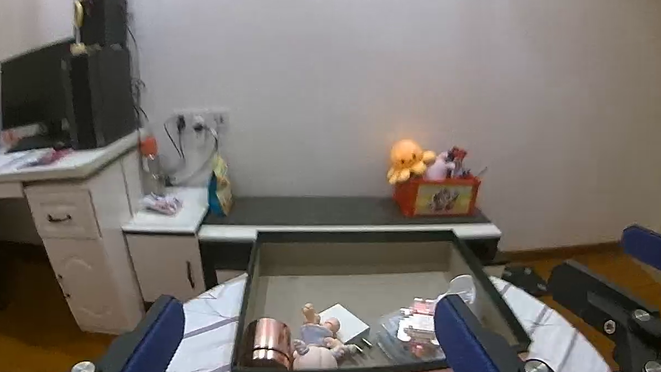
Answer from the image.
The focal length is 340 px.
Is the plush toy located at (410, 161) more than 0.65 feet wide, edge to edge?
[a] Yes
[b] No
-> b
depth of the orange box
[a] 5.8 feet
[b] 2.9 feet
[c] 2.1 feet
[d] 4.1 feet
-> d
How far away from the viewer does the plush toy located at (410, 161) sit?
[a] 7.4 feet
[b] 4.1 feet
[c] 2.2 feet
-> b
